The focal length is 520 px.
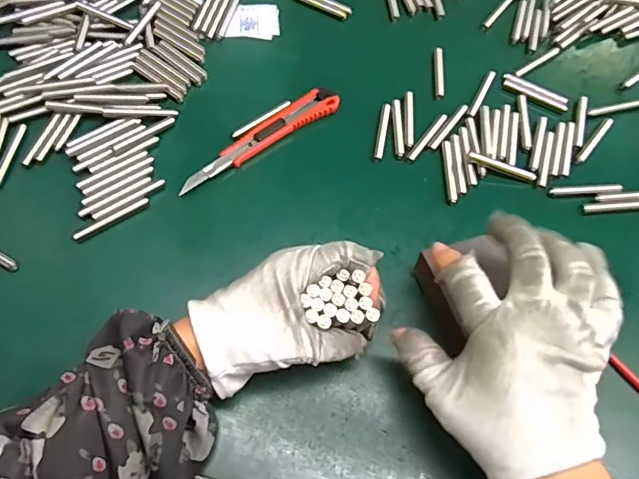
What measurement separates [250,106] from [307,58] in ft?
0.258

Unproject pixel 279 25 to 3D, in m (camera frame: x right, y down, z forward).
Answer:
(-0.038, -0.206, 0.500)

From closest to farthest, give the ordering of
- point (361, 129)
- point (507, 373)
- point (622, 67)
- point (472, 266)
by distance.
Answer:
point (507, 373), point (472, 266), point (361, 129), point (622, 67)

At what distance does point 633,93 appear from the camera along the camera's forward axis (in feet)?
1.583

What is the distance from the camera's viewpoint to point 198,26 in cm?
48.8

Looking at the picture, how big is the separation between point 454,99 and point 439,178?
0.085 metres

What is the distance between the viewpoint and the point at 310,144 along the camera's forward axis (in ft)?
1.416

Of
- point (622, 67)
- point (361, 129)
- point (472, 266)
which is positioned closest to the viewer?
point (472, 266)

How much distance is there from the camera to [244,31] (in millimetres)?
494

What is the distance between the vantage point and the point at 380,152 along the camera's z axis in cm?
42.8

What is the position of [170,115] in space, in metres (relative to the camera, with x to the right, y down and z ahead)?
(-0.125, -0.104, 0.438)

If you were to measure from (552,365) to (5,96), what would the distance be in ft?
1.502

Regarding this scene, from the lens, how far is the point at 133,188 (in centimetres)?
40.2

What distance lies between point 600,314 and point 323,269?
15.6 centimetres

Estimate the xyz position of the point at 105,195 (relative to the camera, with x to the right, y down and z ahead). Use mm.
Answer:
(-164, -34, 398)

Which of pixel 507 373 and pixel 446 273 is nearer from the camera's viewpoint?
pixel 507 373

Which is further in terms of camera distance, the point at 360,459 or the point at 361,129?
the point at 361,129

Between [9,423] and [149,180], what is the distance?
201 mm

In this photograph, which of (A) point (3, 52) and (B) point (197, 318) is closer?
(B) point (197, 318)

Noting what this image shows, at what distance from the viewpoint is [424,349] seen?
29.5 centimetres

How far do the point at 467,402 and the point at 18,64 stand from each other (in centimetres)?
45.1

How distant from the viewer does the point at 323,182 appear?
41.9 cm

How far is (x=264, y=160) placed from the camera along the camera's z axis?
0.421m
